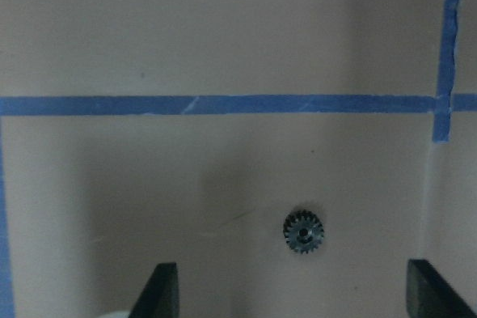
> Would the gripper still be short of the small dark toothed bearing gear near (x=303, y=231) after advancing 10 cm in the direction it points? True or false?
False.
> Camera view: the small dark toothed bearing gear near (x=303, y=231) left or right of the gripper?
I'm going with right.
